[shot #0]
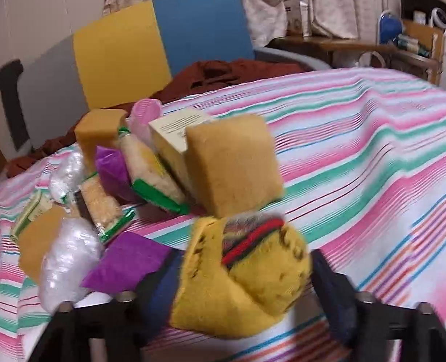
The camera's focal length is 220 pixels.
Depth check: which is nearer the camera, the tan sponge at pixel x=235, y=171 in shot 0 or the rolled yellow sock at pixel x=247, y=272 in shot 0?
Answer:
The rolled yellow sock
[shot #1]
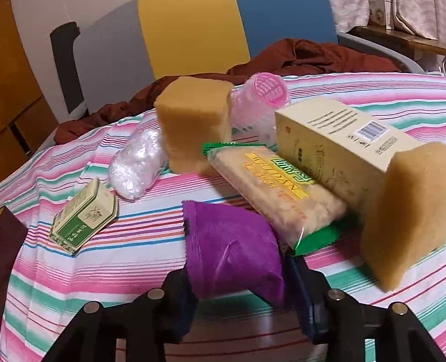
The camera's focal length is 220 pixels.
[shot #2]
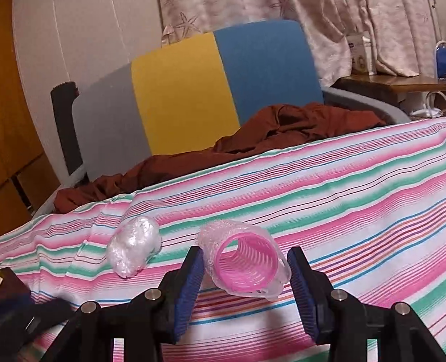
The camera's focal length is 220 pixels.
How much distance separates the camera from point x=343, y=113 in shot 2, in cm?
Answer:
Approx. 51.9 centimeters
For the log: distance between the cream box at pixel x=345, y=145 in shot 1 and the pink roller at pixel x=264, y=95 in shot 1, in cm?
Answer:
Approx. 8.4 centimeters
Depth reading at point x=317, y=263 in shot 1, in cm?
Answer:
Approx. 11.4 centimeters
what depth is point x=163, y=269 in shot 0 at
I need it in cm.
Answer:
Approx. 8.9 centimeters
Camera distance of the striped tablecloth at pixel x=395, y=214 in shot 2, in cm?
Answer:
Approx. 17.1 centimeters
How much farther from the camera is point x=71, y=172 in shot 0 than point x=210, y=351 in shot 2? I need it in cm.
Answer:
10.3 centimeters
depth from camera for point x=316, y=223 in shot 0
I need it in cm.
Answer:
Approx. 14.4 centimeters
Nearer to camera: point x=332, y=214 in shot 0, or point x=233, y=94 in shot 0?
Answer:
Point x=332, y=214 in shot 0
